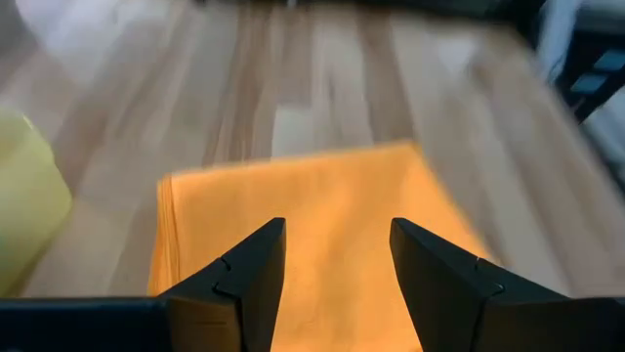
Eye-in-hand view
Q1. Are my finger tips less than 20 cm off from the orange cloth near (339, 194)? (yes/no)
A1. yes

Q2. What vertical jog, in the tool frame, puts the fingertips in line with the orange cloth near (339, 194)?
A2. 3.9 cm down

